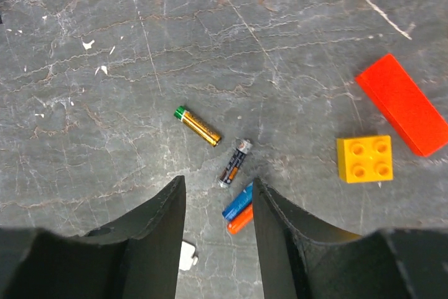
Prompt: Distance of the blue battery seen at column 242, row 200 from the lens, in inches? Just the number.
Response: 8.4

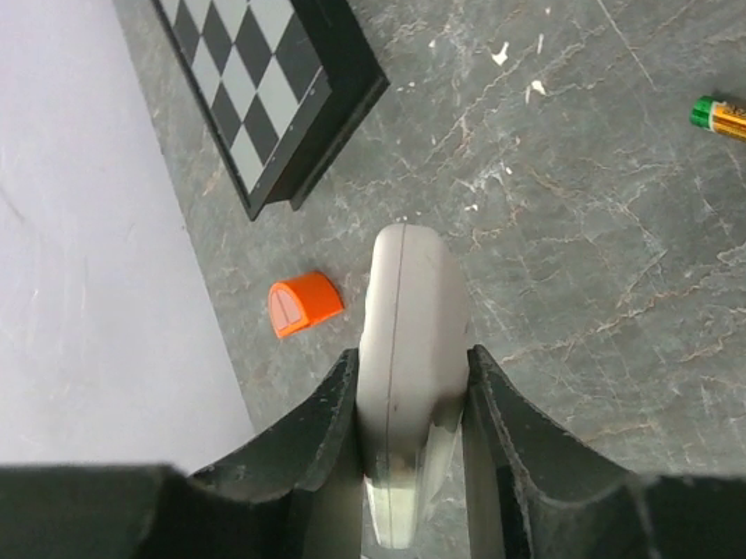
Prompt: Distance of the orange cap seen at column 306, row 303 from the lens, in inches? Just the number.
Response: 17.1

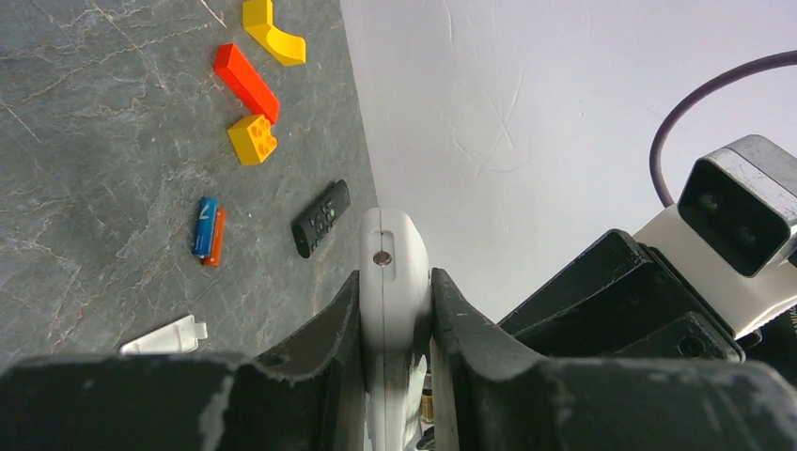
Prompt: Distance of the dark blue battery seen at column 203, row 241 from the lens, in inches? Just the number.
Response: 11.0

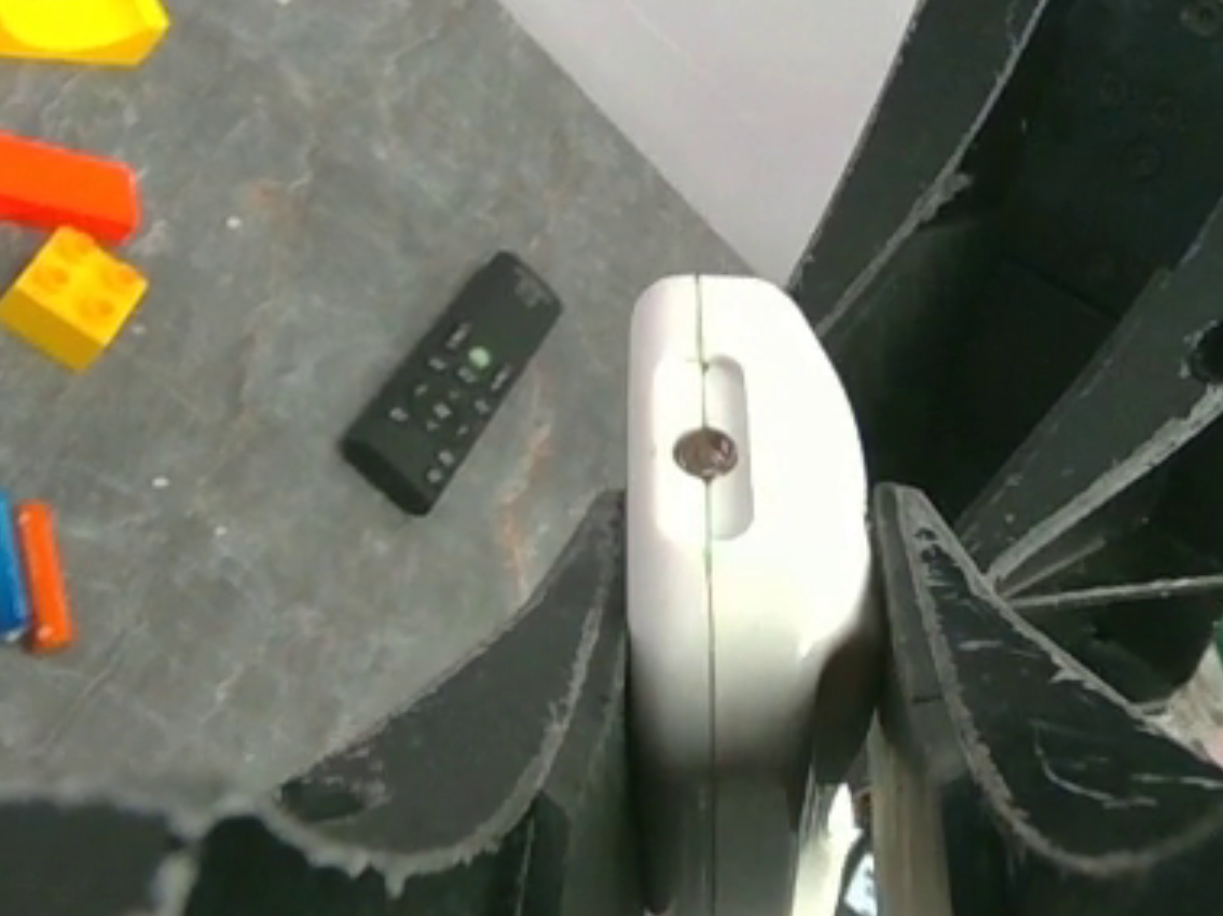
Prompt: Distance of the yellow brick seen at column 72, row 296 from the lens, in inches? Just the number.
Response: 16.9

